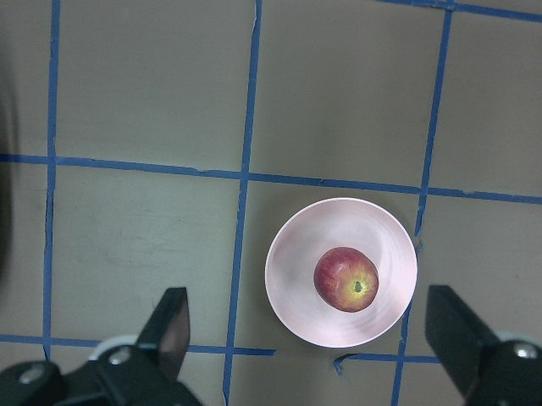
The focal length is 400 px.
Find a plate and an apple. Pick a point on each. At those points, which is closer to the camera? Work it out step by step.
Plate: pixel (292, 255), depth ≈ 51.8 cm
Apple: pixel (345, 279), depth ≈ 45.6 cm
Comparison: 45.6 < 51.8
Closer: apple
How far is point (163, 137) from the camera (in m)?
0.494
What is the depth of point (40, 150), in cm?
48.5
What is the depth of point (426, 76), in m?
0.510
